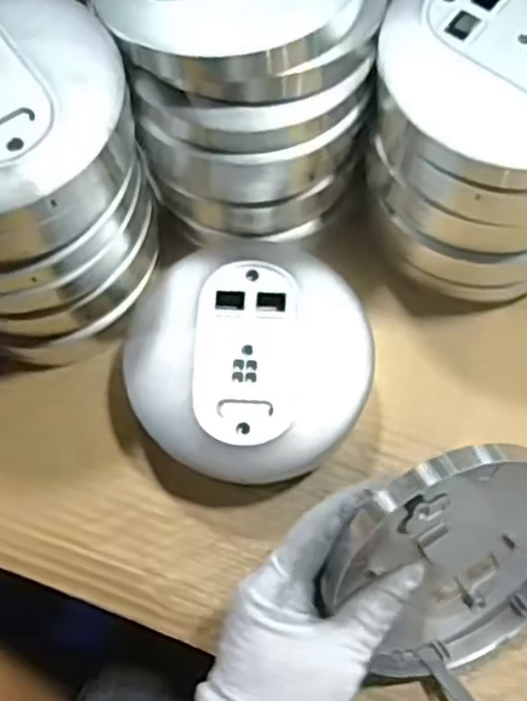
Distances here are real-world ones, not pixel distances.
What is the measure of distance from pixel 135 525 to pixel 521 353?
25.5cm

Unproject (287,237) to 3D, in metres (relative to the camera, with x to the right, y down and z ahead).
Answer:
(0.015, -0.067, 0.462)

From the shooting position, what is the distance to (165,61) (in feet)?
1.270

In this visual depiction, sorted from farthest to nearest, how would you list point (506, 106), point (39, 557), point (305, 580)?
point (39, 557), point (506, 106), point (305, 580)

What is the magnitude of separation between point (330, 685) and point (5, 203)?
0.834 ft

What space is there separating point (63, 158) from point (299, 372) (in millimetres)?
156

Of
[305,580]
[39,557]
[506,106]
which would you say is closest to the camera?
[305,580]

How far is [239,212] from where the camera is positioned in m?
0.453

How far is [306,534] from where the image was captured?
1.080ft

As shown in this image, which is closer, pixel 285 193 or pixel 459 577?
pixel 459 577

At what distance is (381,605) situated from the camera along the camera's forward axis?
333 millimetres

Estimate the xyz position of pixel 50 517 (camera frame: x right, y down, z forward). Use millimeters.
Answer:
(-123, 97, 430)

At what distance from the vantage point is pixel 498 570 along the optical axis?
388 millimetres

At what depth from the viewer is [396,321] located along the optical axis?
46.3cm

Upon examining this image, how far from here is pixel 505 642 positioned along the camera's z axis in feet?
1.279

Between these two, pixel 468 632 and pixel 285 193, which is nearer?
pixel 468 632

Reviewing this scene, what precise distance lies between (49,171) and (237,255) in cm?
12.7

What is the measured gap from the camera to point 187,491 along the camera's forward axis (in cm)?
43.2

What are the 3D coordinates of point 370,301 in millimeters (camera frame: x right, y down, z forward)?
(67, -29, 466)

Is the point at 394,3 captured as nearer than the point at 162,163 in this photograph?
Yes

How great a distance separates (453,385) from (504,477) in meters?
0.107

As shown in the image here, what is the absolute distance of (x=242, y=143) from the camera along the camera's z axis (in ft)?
1.369

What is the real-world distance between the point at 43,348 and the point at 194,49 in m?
0.191
